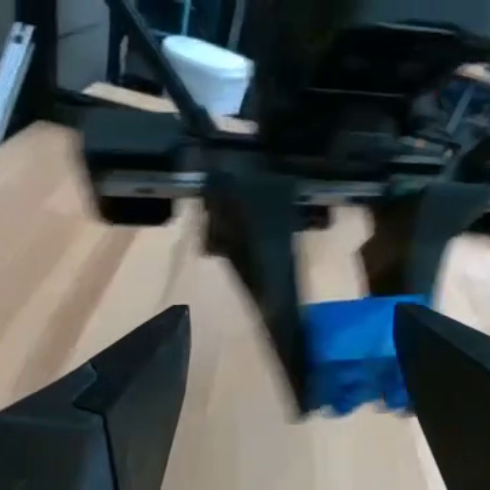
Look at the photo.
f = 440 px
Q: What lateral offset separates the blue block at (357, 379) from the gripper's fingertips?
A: 1.9 cm right, approximately.
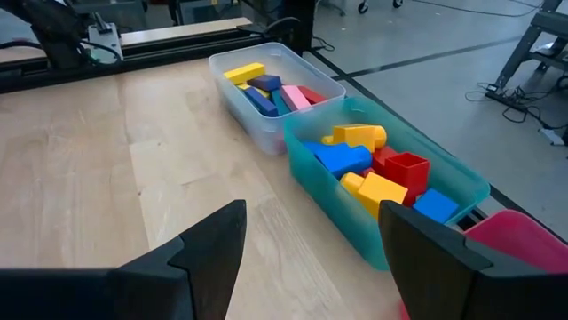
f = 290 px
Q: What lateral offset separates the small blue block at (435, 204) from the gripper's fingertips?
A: 13.7 cm right, approximately.
